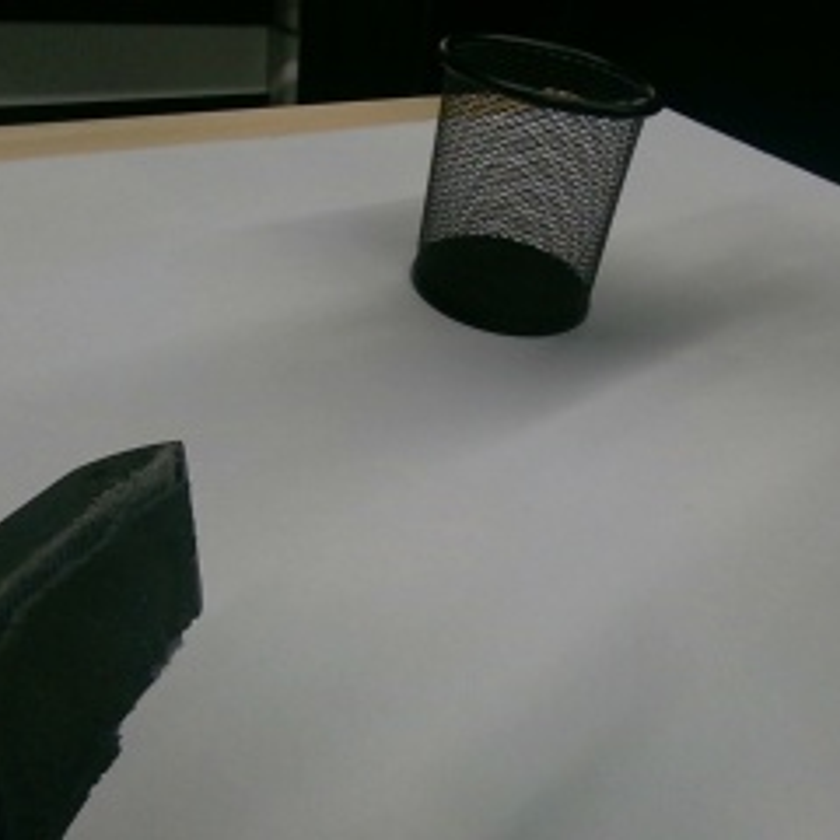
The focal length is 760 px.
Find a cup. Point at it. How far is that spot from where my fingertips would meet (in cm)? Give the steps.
Where the fingertips would meet: at (566, 463), depth ≈ 11.2 cm
Cup: at (544, 110), depth ≈ 26.8 cm
Ahead = object depth - fingertip depth = 26.8 - 11.2 = 15.6 cm
Right of the fingertips ≈ 0.7 cm
Down from the fingertips ≈ -11.6 cm
Straight-line distance = sqrt(ahead^2 + right^2 + down^2) = sqrt(15.6^2 + 0.7^2 + (-11.6)^2) = 19.5 cm
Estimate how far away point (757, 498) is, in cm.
27.0
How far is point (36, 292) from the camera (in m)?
0.278
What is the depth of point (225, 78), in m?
1.697
